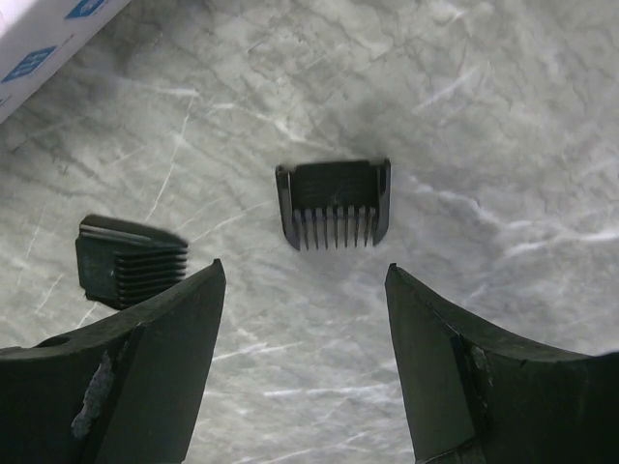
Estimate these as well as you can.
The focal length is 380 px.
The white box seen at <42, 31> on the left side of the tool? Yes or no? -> yes
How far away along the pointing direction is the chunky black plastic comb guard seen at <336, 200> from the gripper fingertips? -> 4.0 cm
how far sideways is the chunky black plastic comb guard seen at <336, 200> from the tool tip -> 1.4 cm right
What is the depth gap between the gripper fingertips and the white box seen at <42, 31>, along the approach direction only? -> 2.3 cm
